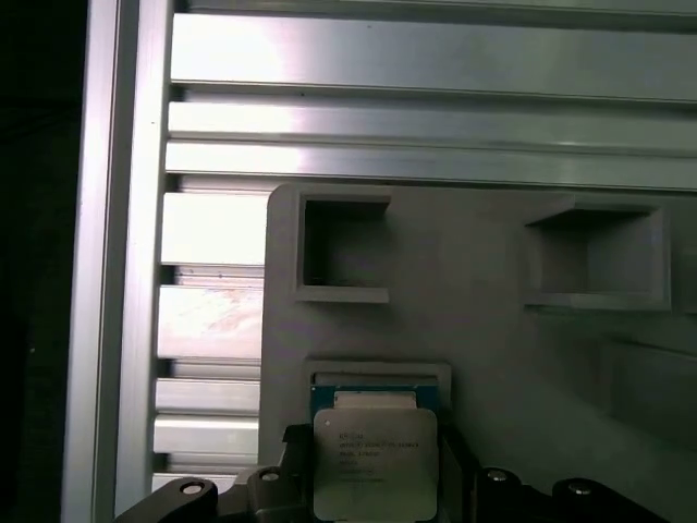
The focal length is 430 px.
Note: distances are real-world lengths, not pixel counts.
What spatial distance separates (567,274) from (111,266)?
194mm

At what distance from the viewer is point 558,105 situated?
19.1cm

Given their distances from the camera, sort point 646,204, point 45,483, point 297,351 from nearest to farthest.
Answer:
point 646,204
point 297,351
point 45,483

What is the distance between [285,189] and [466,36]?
0.347ft

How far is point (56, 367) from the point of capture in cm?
99.6

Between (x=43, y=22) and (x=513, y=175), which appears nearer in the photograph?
(x=513, y=175)

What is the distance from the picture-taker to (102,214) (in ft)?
0.60

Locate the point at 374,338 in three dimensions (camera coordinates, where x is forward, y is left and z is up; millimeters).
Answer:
(179, -11, -30)

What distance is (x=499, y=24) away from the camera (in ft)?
0.63

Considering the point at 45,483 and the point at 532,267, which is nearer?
the point at 532,267

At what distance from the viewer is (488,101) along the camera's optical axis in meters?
0.19

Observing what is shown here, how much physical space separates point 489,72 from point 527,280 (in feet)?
0.30

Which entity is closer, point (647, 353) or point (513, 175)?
point (647, 353)

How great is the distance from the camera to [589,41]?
0.19 metres

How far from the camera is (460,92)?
0.19 meters

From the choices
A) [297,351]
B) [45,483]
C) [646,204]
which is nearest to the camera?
[646,204]

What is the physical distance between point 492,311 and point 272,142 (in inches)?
4.66

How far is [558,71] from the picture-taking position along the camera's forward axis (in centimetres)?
19.1

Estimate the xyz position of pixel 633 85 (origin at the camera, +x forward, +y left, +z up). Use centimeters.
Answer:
(19.1, -12.8, 8.1)

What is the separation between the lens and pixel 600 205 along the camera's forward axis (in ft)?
0.47

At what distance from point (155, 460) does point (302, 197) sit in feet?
0.43

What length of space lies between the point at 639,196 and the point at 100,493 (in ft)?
0.88

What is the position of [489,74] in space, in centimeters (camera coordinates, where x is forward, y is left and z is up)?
(19.0, -6.3, 8.5)
